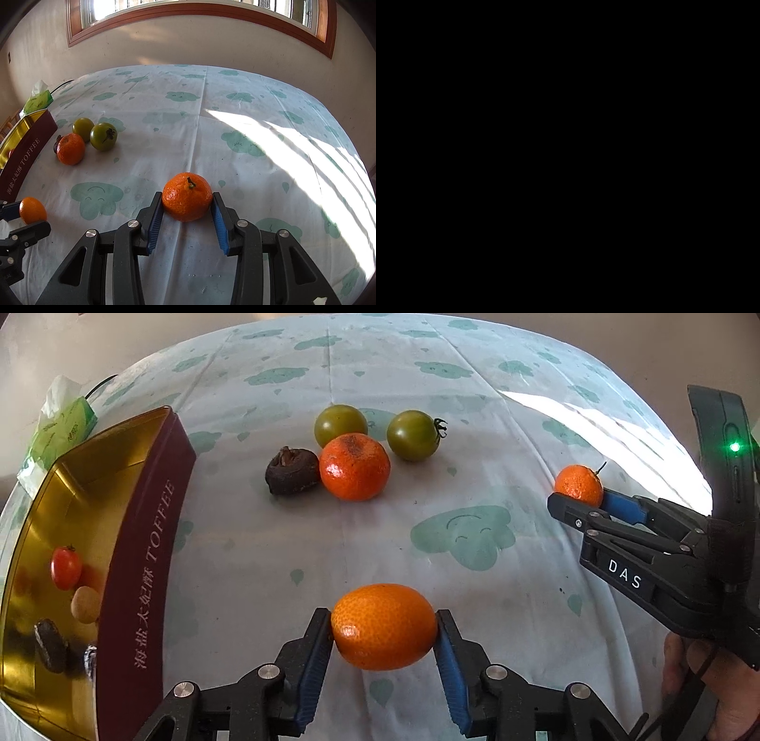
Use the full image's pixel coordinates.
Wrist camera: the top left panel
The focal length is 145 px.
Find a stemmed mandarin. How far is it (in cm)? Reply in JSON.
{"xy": [186, 196], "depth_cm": 9.7}
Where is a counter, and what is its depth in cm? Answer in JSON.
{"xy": [235, 122], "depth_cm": 20.5}
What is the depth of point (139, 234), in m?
0.072
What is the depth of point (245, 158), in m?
0.160
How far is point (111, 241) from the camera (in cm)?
6.5
